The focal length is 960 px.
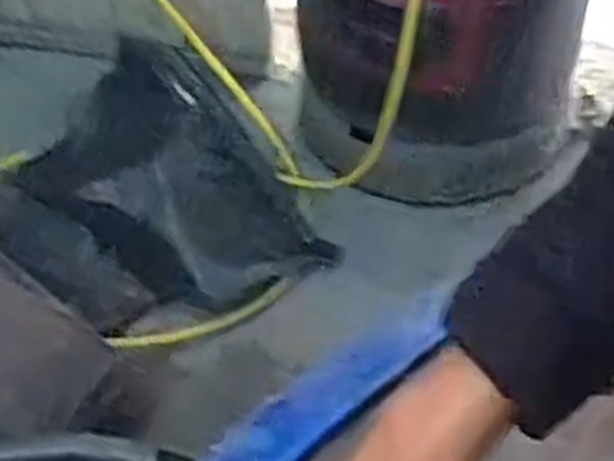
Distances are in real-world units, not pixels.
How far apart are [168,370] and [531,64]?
445mm

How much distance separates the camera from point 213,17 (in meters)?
1.132

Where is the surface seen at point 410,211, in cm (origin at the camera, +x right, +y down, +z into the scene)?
(10.6, -2.0, 98.4)

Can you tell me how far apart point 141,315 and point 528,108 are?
0.428 meters

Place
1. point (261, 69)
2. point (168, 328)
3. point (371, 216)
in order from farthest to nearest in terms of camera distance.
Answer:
point (261, 69) > point (371, 216) > point (168, 328)

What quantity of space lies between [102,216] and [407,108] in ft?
1.017

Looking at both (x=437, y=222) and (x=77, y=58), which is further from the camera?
(x=77, y=58)

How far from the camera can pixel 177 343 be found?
87.9 cm

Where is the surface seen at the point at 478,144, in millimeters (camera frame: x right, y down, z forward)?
(171, -86, 958)

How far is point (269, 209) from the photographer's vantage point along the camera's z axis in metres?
0.944

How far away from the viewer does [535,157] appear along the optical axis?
0.968 m

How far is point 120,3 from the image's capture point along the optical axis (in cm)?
116.6

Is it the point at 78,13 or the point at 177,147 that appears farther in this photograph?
the point at 78,13

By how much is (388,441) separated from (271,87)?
790 mm

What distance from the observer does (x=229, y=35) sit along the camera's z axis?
1137mm

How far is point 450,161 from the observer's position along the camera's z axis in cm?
96.2

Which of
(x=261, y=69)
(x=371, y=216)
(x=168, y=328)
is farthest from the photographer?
(x=261, y=69)

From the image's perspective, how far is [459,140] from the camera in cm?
95.8

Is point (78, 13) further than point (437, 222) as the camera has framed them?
Yes

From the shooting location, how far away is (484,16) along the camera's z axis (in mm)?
856

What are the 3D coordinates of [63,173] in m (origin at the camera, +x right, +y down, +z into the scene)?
(-0.229, -0.053, 0.909)

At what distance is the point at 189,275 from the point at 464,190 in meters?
0.290

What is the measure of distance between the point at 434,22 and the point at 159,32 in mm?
444
